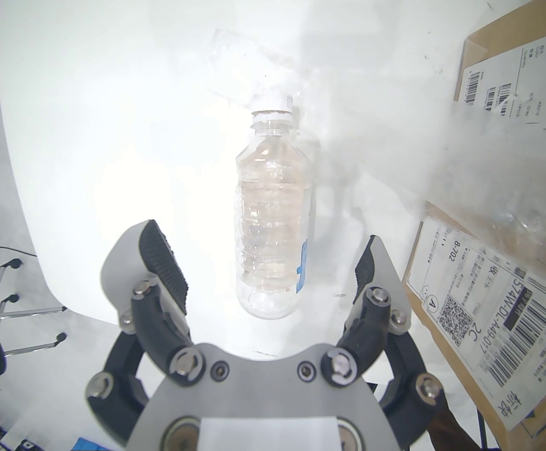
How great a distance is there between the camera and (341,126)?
6.81 inches

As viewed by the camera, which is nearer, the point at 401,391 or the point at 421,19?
the point at 401,391

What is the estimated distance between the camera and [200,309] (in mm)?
276

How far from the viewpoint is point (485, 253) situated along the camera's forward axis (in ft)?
0.395

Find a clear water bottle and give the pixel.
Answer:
[273, 205]

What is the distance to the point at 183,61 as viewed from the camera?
6.65 inches

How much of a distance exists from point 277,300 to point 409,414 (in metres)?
0.124

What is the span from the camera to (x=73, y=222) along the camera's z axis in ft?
0.821

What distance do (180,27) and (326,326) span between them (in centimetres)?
34.5

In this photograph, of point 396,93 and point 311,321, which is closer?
point 396,93

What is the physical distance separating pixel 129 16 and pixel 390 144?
252 millimetres

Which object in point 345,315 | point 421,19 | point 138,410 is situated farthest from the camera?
point 345,315

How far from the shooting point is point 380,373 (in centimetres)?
27.3

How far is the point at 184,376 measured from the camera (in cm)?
5.4

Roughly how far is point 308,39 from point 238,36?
56 millimetres

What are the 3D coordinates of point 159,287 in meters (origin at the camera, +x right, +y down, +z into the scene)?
(-0.044, 0.025, 0.083)

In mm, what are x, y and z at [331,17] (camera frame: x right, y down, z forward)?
(50, -161, 145)

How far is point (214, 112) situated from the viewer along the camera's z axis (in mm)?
182
